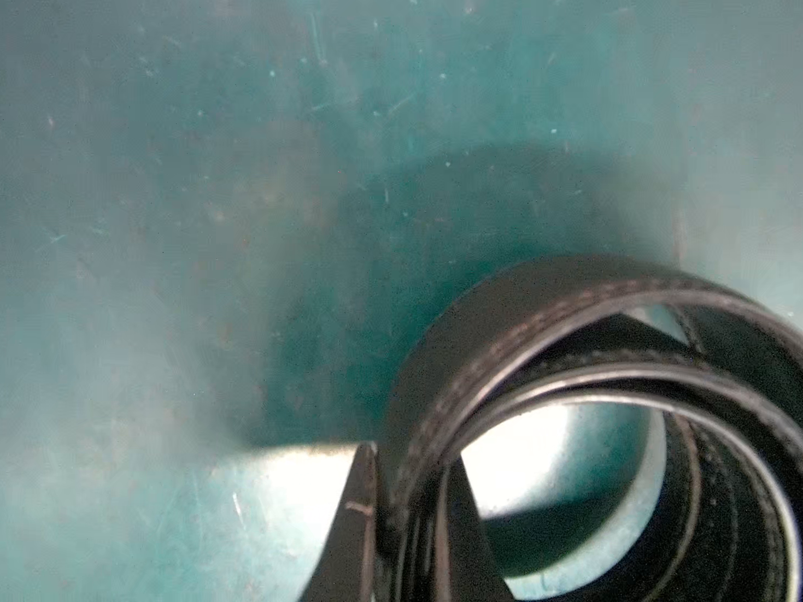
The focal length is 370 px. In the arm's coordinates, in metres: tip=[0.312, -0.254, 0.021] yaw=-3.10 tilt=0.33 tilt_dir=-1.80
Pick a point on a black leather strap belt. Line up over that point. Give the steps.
Black leather strap belt: at (753, 530)
Spot straight below the gripper: (387, 474)
Gap right in the image ~ 0.096 m
Gap up in the image ~ -0.015 m
Image right, in the arm's axes = (cos(yaw), sin(yaw)) = (cos(-3.10), sin(-3.10)) = (-0.999, -0.042)
Image up, in the arm's axes = (-sin(yaw), cos(yaw)) = (0.042, -0.999)
Move = gap right * image right + gap up * image up = 0.096 * (-0.999, -0.042) + (-0.015) * (0.042, -0.999) = (-0.097, 0.011) m
New position = tip + move = (0.312, -0.254) + (-0.097, 0.011) = (0.215, -0.243) m
Distance to move = sqrt((-0.097)**2 + 0.011**2) = 0.098 m
Lined up before the move (within 0.02 m)? 0.098 >= 0.02, so no
